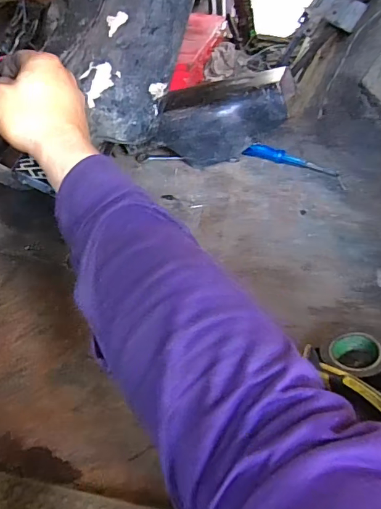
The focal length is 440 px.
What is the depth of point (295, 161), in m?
0.669
